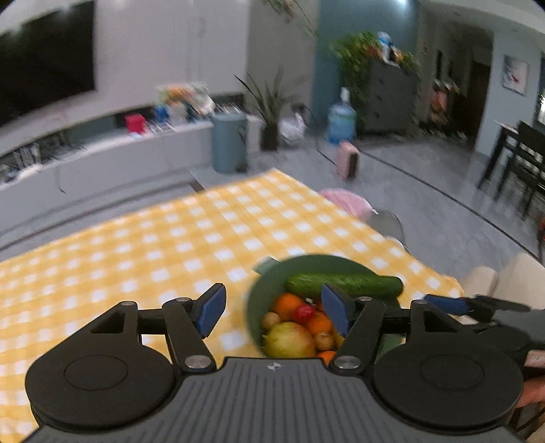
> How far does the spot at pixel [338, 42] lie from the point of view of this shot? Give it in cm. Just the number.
197.9
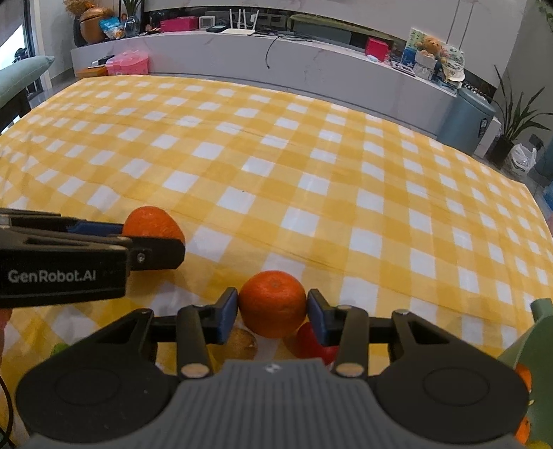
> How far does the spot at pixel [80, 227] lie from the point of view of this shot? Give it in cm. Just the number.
13.9
